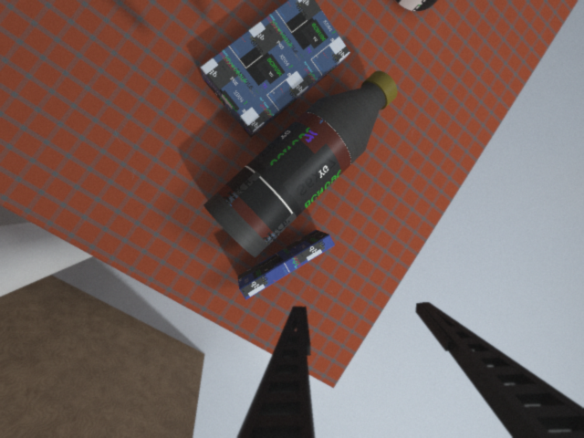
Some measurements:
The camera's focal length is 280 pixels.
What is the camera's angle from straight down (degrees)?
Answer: 14
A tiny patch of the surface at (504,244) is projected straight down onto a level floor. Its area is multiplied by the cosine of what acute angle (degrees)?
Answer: 0
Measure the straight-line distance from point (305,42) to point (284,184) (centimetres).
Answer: 13.0
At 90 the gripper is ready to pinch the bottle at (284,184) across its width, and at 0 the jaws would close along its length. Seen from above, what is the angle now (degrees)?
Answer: 41
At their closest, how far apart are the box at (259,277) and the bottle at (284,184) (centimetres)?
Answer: 1.4
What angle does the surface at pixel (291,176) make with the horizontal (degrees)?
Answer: 2
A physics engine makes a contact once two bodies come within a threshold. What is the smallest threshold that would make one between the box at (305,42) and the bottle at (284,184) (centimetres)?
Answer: 1.5
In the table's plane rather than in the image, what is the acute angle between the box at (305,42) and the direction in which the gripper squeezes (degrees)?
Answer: 39
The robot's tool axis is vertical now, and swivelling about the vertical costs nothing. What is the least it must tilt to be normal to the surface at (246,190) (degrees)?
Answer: 32
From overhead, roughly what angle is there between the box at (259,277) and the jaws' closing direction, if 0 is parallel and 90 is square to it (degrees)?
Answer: 27
